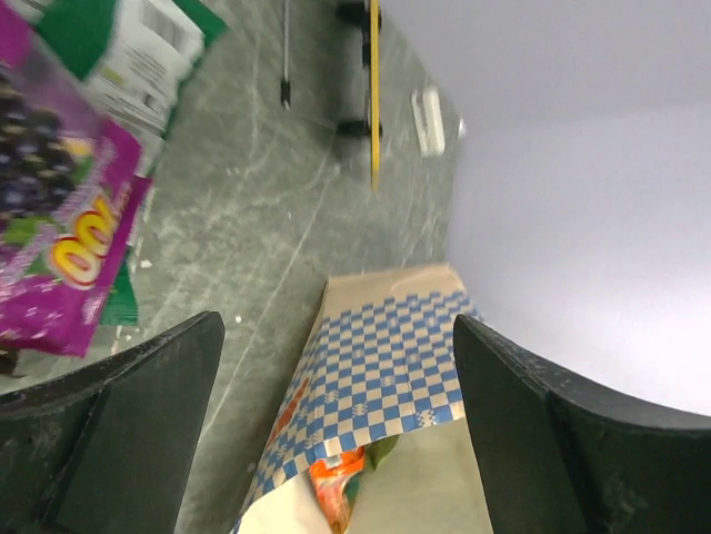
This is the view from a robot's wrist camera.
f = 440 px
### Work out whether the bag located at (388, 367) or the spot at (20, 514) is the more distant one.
The farther one is the bag located at (388, 367).

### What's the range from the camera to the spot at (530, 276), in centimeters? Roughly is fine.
Around 81 cm.

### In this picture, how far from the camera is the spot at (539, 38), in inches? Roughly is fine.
Roughly 26 in.

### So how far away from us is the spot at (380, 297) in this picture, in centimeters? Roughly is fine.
Roughly 46 cm.

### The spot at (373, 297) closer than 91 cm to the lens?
yes

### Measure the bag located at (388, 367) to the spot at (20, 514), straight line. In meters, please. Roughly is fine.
I'd say 0.30 m.

